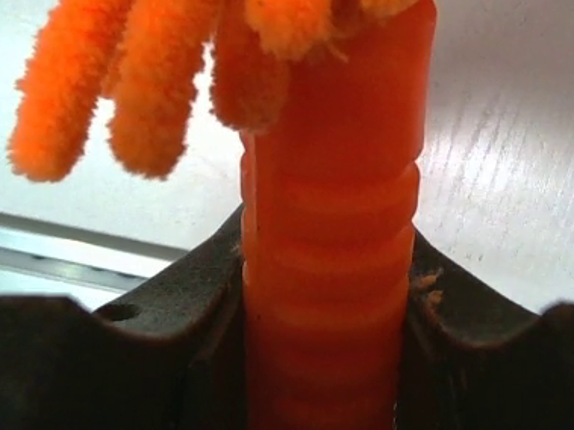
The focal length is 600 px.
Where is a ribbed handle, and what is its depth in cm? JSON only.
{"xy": [330, 177], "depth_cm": 7.6}
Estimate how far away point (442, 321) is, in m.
0.08
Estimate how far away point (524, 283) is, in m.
0.21
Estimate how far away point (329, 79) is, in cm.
7.2
